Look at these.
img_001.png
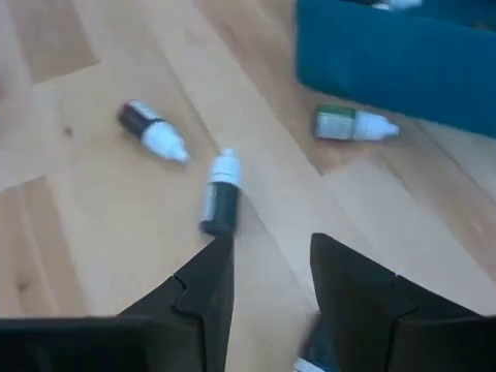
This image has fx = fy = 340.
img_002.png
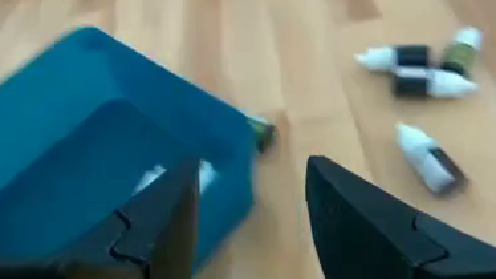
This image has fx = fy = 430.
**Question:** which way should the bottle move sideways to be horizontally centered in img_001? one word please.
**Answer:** Right.

